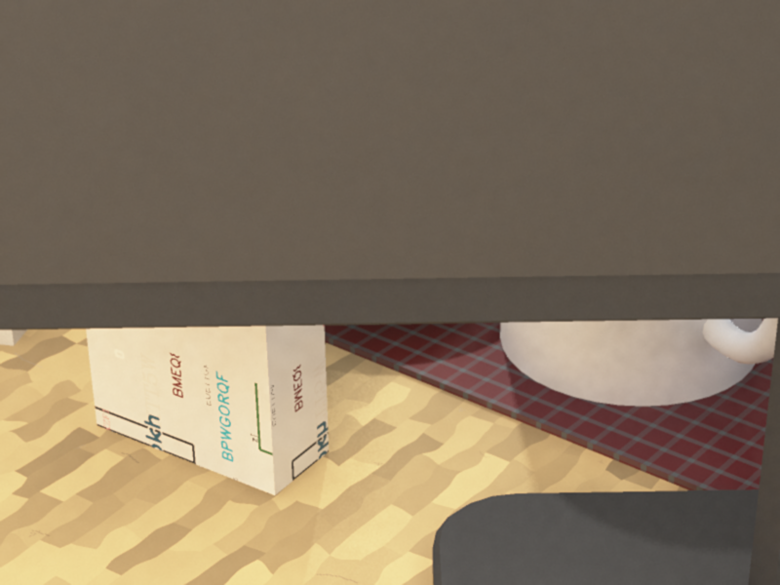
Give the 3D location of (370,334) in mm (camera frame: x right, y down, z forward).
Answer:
(-7, 15, 588)

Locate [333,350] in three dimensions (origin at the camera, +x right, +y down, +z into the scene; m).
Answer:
(-0.020, 0.020, 0.584)

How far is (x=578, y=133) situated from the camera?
1.119 ft

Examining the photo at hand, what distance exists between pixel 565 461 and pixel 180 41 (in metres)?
0.237

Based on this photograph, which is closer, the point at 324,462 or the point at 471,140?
the point at 471,140

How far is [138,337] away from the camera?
0.512 metres

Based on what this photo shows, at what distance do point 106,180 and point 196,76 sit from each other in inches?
1.19

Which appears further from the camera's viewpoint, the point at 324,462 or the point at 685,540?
the point at 324,462

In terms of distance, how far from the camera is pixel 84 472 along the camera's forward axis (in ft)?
1.705

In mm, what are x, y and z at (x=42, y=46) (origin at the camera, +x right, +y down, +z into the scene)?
(-69, -49, 331)

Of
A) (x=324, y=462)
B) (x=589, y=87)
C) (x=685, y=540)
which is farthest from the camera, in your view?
(x=324, y=462)

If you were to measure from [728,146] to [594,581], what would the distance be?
155 mm

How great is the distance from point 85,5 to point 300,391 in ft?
0.652

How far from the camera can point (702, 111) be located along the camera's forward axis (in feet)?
1.112

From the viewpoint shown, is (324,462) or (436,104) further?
(324,462)

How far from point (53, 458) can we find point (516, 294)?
0.220 metres

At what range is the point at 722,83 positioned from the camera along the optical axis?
336 mm

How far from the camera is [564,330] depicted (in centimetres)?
54.1

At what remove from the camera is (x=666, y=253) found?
35.4 cm

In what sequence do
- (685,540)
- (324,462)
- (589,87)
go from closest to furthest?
(589,87) → (685,540) → (324,462)

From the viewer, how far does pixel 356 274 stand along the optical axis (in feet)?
1.168

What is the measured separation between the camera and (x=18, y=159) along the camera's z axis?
1.125 feet

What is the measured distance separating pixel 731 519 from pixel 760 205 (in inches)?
6.06
